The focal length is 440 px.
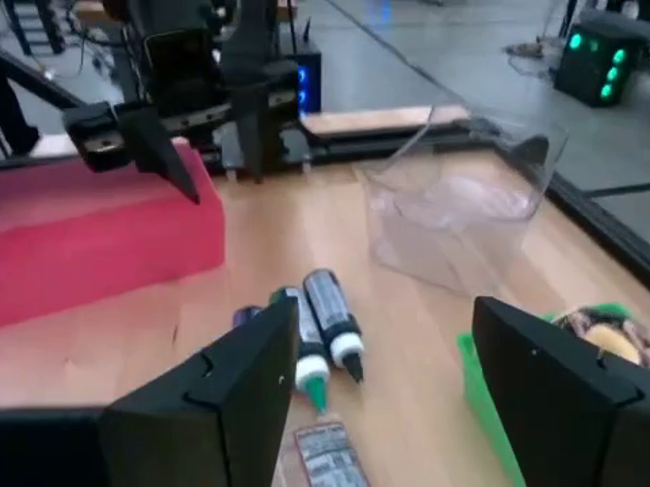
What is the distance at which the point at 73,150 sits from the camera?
0.678 metres

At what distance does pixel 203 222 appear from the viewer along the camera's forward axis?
44.5 cm

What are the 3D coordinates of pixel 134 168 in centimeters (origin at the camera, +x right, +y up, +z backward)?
(-24.3, 9.6, -57.4)

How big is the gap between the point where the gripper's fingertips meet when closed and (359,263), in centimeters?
37.6

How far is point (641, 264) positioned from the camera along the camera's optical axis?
45.2cm

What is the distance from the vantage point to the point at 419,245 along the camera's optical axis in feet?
1.421

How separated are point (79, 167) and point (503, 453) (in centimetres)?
55.2

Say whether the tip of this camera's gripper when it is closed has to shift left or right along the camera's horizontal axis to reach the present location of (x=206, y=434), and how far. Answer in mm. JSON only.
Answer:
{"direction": "left", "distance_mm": 31}

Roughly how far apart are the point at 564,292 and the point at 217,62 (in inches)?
15.64

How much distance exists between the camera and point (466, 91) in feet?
10.650

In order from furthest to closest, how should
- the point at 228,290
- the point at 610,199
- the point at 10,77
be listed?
the point at 610,199
the point at 10,77
the point at 228,290

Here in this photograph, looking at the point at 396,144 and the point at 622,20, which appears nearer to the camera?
the point at 396,144

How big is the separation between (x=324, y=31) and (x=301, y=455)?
476.4cm

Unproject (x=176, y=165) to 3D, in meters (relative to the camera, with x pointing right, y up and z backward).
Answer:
(-0.116, 0.061, -0.351)

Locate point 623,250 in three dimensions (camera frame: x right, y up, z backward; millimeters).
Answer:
(335, -8, -471)

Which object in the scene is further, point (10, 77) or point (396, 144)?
point (396, 144)

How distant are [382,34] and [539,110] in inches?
80.20

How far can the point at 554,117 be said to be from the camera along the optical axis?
292.2 cm

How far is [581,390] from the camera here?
0.064m

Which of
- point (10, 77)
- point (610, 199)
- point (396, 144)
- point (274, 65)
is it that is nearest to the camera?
point (274, 65)

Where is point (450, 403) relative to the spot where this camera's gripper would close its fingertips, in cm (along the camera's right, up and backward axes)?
(8.4, -11.1, -23.9)

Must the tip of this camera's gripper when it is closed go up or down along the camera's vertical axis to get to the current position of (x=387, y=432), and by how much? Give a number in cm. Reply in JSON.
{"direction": "down", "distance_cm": 12.5}

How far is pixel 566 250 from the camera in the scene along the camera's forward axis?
1.621ft

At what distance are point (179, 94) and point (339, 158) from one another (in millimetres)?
339

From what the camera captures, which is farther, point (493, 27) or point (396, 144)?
point (493, 27)

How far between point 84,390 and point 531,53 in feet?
15.199

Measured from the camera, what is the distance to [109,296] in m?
0.444
